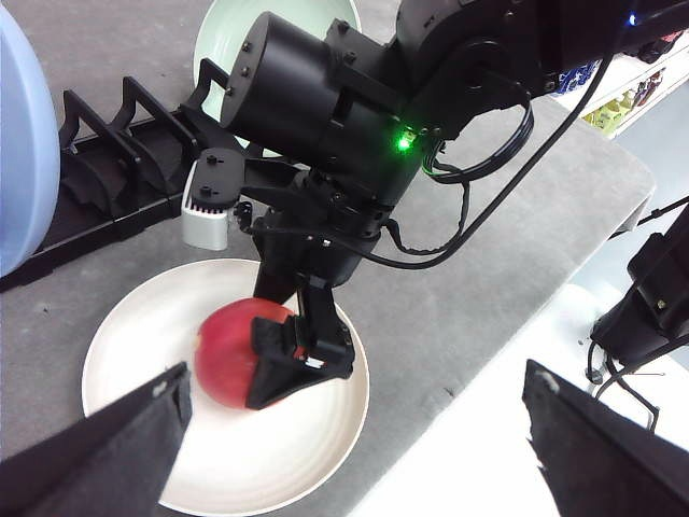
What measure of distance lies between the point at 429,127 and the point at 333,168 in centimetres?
5.3

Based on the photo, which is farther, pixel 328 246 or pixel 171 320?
pixel 171 320

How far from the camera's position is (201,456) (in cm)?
34.0

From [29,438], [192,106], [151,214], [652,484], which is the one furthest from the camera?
[192,106]

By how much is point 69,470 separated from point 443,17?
19.8cm

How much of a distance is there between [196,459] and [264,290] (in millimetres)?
124

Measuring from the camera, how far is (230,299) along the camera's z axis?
0.422m

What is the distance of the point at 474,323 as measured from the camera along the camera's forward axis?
19.46 inches

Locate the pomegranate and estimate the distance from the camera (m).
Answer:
(220, 354), 0.322 m

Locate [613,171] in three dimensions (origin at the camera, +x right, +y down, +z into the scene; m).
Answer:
(0.406, -0.137, 0.783)

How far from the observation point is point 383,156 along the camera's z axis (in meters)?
0.250

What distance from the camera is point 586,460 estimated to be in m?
0.094

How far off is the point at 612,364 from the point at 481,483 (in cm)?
20.5

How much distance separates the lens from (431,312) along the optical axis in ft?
1.597

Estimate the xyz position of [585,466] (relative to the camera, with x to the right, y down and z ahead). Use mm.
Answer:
(44, 40, 95)

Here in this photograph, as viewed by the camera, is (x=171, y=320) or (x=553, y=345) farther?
(x=553, y=345)

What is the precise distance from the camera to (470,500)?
38.5 centimetres

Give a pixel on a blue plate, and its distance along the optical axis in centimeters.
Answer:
(23, 140), 29.5 centimeters

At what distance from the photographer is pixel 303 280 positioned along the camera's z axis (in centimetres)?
31.3
